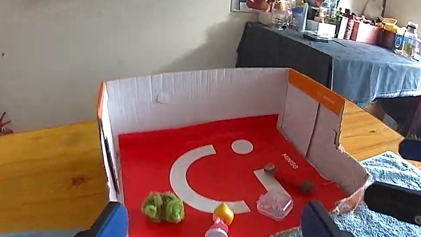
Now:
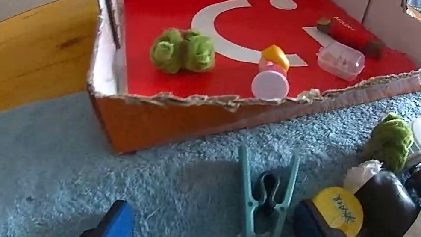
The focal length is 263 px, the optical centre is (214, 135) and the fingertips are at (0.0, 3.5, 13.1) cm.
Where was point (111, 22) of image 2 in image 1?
[113, 181]
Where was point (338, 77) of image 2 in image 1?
[271, 218]
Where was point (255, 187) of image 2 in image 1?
out of view
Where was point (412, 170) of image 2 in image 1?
out of view
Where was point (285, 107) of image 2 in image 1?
out of view
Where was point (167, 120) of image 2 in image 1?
out of view
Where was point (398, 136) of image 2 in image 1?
out of view
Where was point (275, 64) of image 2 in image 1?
[221, 220]
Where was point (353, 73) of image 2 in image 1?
[281, 216]
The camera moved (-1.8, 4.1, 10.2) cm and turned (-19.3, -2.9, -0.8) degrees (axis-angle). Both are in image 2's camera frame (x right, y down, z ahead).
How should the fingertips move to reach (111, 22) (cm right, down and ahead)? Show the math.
Same point in image 1: (113, 181)
Lens distortion: too large to triangulate
Estimated depth ≈ 18.6 cm
Right of the camera ≈ -8.3 cm
Down from the camera ≈ -9.1 cm
From the fingertips = (right, down, depth) - fingertips = (-8.3, -9.1, 18.6) - (0.0, 3.5, 13.1) = (-8.3, -12.6, 5.5) cm
Is that point where the fingertips would close? no
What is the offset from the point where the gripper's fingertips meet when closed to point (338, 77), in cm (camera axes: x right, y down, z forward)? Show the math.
Same point in image 1: (271, 218)
Lens distortion: too large to triangulate
Estimated depth ≈ 17.8 cm
Right of the camera ≈ 9.3 cm
Down from the camera ≈ -4.3 cm
From the fingertips = (right, down, depth) - fingertips = (9.3, -4.3, 17.8) - (0.0, 3.5, 13.1) = (9.3, -7.8, 4.7) cm
Is that point where the fingertips would close? no
